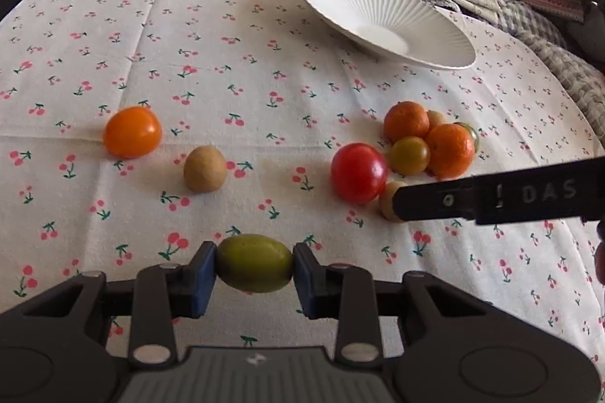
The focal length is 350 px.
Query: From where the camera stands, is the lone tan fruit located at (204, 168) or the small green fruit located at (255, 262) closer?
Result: small green fruit
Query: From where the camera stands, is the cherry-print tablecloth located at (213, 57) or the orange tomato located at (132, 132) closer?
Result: orange tomato
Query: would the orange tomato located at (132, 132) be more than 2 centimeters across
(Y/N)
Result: Y.
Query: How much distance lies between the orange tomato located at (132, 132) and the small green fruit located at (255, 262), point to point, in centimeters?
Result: 11.8
